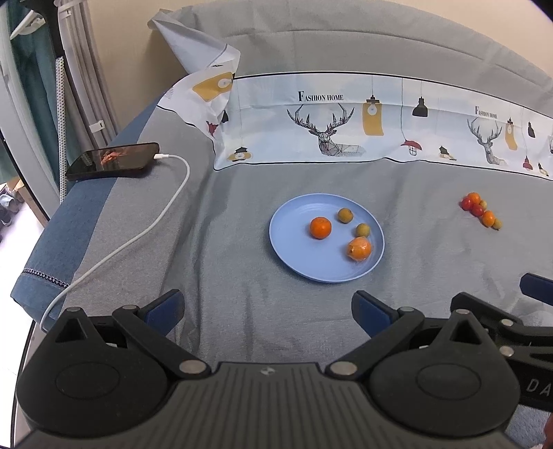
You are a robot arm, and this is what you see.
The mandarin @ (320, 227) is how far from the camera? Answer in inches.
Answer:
The mandarin @ (320, 227) sits about 16.9 inches away.
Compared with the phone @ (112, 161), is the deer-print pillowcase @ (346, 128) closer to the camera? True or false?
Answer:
False
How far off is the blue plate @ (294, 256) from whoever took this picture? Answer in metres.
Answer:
The camera is 0.419 metres from the blue plate @ (294, 256).
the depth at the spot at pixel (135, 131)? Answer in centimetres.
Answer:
That's 41.5 centimetres.
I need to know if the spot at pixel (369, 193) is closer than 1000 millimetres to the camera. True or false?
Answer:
True
